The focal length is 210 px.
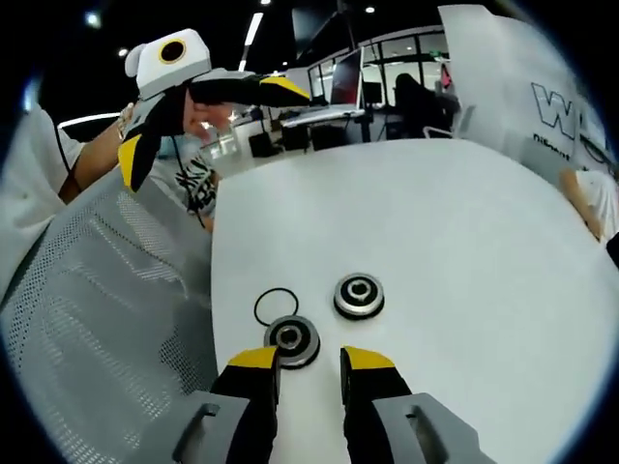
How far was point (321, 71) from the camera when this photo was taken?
12.172 feet

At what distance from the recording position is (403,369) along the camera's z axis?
124 millimetres

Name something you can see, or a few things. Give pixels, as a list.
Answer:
- grey mesh chair (106,290)

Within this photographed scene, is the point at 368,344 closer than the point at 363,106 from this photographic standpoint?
Yes

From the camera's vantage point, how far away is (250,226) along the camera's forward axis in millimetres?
300

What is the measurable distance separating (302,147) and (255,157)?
87.5 cm

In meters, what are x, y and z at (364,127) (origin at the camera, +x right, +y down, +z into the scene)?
(0.203, -0.465, 0.684)

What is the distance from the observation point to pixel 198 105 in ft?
0.532

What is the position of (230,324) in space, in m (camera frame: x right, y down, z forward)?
(-0.078, 0.075, 0.175)

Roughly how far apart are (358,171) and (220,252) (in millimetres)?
324

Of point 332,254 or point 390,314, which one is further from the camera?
point 332,254

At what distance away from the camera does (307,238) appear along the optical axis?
0.853ft

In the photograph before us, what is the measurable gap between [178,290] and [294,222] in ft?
0.594

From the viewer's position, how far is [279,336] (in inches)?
5.56

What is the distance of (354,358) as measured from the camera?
88 mm

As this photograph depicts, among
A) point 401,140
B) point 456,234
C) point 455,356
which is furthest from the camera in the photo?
point 401,140

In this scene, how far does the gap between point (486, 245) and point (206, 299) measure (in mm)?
372

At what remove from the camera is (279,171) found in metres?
0.478
